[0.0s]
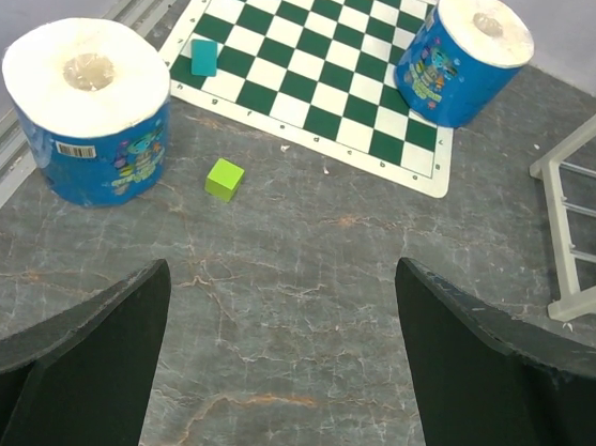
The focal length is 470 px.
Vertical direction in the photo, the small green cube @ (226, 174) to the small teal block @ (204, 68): up.
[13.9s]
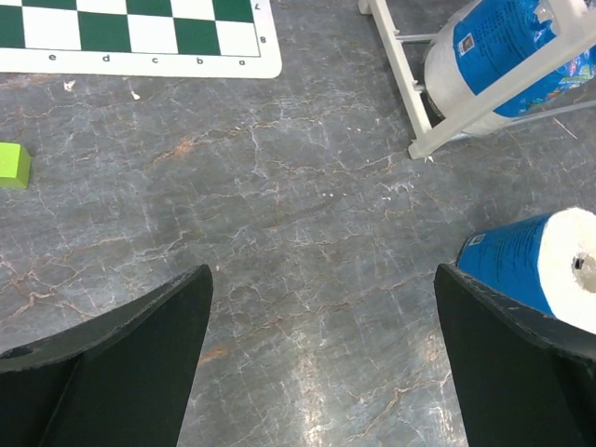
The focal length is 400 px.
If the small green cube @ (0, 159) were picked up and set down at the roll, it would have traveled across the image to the right.
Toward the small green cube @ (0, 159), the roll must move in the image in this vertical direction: up.
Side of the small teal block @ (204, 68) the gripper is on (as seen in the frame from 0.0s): right
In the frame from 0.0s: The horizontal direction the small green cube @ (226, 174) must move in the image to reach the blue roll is right.
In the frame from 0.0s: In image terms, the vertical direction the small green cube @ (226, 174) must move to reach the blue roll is up.
